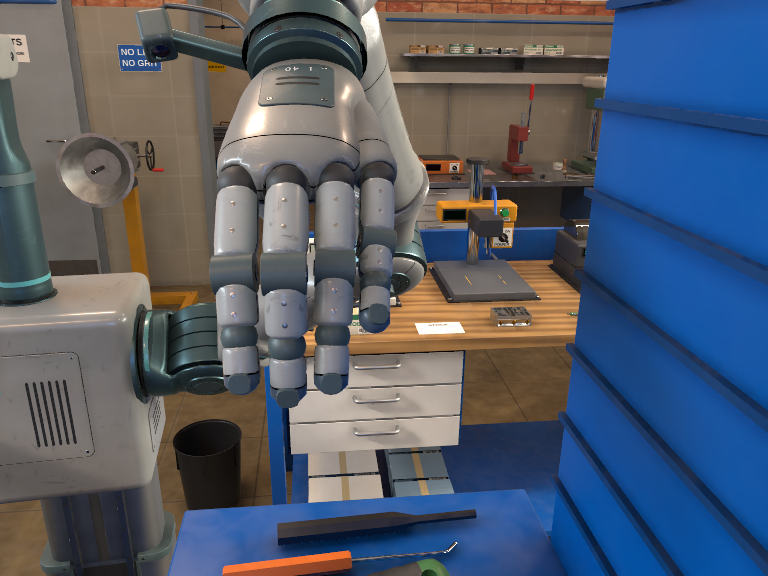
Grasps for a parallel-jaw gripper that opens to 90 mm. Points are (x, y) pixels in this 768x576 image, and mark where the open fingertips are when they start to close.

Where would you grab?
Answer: [[366, 510], [366, 556]]

